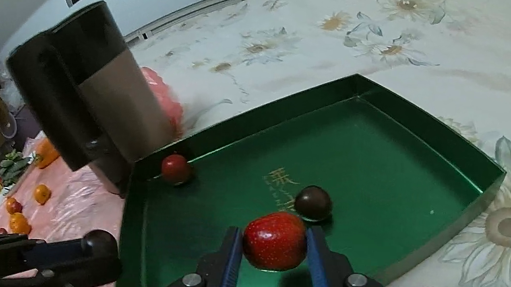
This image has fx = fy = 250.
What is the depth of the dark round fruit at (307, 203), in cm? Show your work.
Actual size ≈ 2.8 cm
Edges: (293, 202), (332, 206)
Size in pixels = √((332 - 293)² + (206 - 202)²) = 39 px
Distance = focal length · actual size / size in pixels = 250 · 2.8 / 39 = 17.9 cm
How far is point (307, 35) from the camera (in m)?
0.491
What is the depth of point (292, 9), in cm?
61.8
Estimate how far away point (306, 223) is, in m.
0.181
